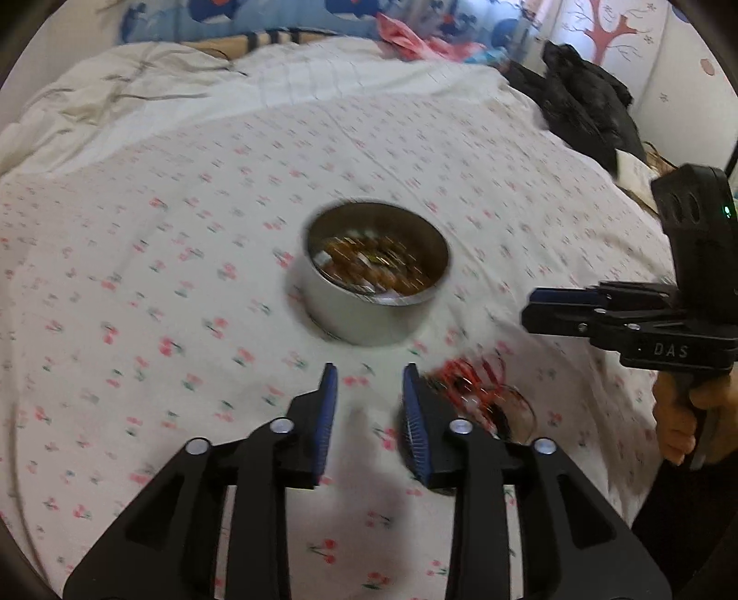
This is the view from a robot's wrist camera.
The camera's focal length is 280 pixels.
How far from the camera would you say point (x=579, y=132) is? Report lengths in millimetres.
544 millimetres
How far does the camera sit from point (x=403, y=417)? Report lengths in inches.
6.4 inches
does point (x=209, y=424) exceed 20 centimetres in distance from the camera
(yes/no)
No
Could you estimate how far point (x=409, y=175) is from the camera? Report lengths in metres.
0.304 metres
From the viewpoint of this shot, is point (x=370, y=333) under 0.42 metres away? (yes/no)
Yes
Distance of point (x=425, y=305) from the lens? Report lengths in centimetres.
16.6 centimetres
